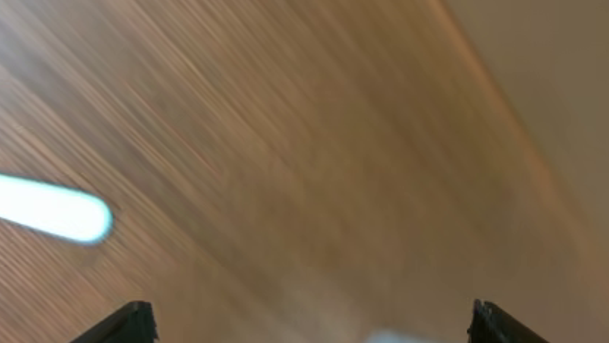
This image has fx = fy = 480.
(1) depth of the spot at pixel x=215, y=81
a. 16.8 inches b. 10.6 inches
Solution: b
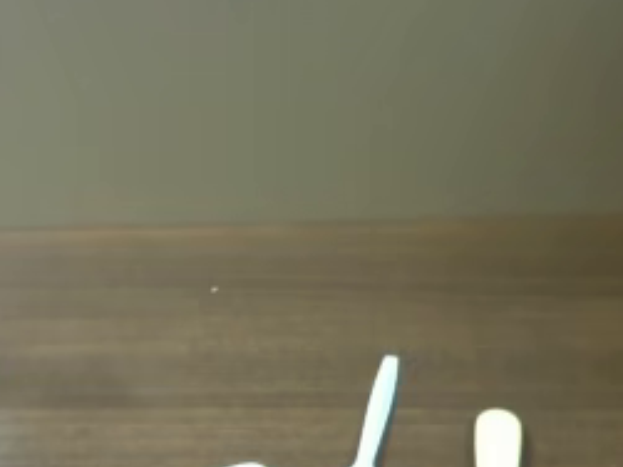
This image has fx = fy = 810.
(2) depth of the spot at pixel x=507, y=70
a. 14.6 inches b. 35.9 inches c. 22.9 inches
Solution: c
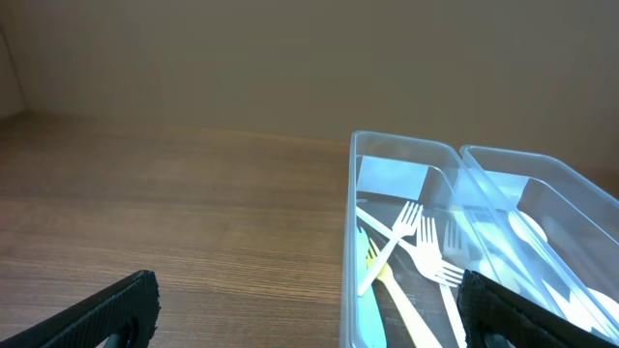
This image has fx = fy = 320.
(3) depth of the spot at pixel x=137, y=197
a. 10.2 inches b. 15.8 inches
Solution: b
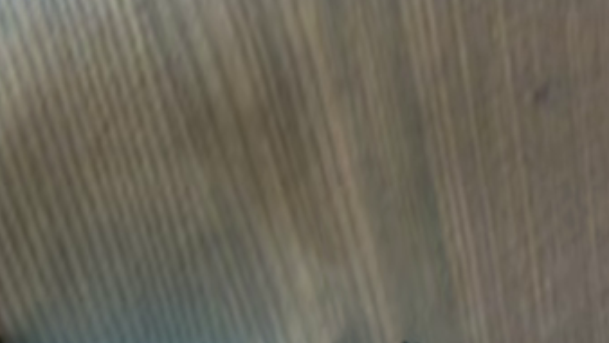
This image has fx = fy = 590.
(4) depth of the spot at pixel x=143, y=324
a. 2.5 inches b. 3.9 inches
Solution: b
